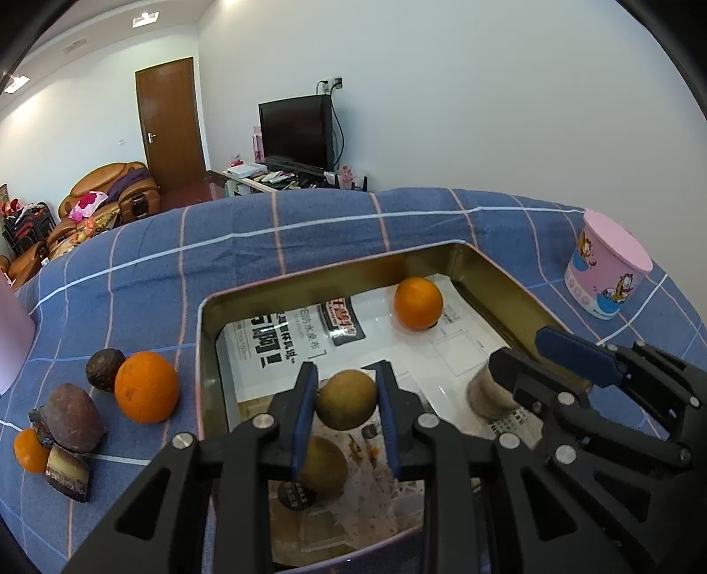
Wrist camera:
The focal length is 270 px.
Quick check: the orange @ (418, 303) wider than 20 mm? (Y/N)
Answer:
Y.
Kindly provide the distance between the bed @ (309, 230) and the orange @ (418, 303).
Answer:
Close to 11 cm.
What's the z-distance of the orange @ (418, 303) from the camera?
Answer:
The depth is 17 cm.
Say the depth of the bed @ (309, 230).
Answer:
Roughly 22 cm.
